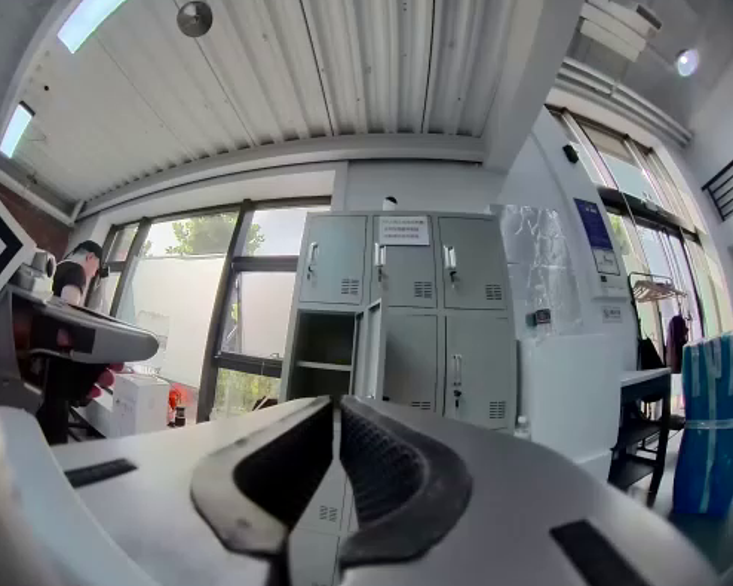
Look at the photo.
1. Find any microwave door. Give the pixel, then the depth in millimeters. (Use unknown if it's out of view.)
unknown
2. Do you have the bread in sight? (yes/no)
no
